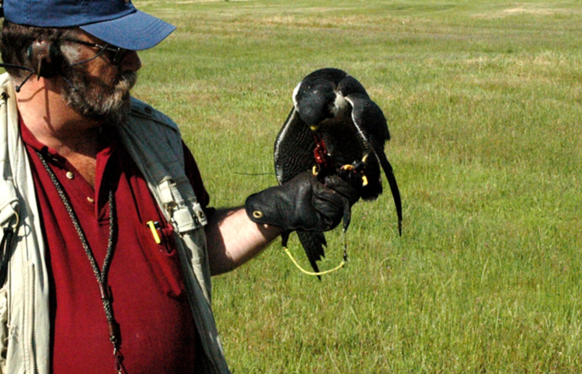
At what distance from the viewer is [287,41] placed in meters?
29.8

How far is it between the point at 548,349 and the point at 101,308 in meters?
3.28

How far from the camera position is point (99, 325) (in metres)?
2.14

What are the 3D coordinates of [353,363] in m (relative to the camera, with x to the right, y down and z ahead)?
(0.35, 0.99, 4.50)

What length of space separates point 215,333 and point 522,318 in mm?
3185

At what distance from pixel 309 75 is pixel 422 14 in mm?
44906

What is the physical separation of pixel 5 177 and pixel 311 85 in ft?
3.05

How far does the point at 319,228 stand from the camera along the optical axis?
2.66 metres

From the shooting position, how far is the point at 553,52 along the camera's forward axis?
21.1 meters

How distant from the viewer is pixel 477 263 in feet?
20.4

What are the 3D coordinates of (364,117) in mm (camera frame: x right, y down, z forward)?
(218, -209, 2402)

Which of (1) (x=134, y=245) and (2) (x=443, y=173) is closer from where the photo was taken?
(1) (x=134, y=245)

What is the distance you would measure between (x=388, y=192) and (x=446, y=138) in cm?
311

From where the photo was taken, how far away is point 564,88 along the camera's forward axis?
49.4 feet

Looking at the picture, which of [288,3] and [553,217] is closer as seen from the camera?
[553,217]

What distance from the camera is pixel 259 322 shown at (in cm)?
505

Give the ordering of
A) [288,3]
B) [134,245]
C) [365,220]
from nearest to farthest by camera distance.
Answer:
1. [134,245]
2. [365,220]
3. [288,3]

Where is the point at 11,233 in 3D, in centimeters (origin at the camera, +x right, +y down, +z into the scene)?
(-71, 12, 200)

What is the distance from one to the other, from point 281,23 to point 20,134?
38.2 m

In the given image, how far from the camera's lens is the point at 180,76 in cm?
1928

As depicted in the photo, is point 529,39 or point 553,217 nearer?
point 553,217

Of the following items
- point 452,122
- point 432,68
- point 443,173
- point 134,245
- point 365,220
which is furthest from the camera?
point 432,68

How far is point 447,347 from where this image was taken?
4.69m
